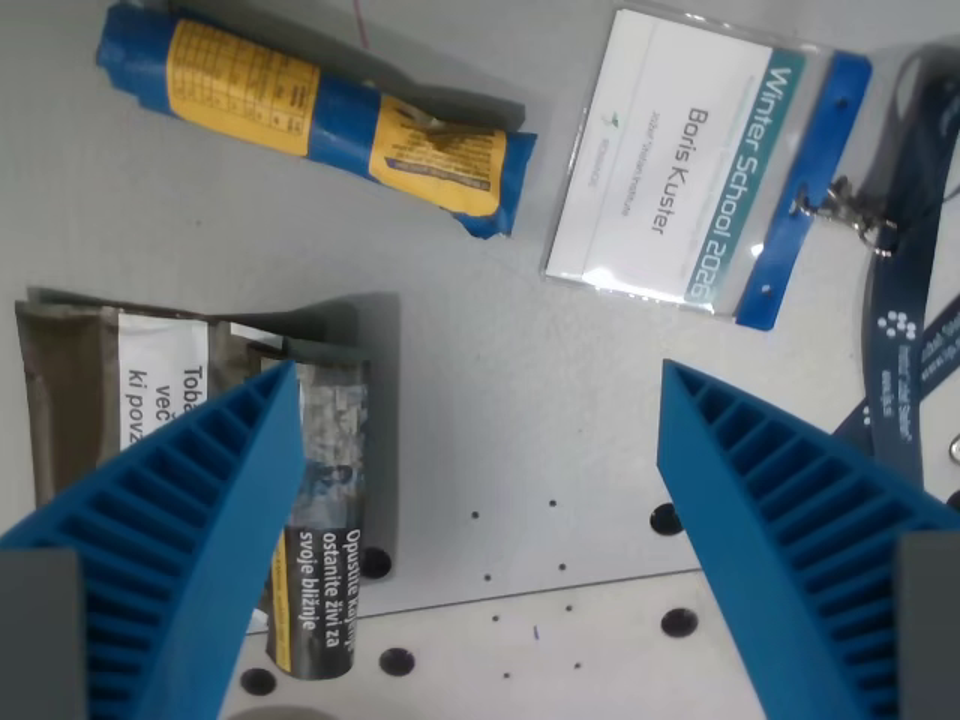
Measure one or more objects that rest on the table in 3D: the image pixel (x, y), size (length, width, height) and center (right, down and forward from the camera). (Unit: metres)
blue yellow wrapped roll: [189, 69], [0.148, 0.036, 0.033], [-0.055, -0.088, 0.327] m

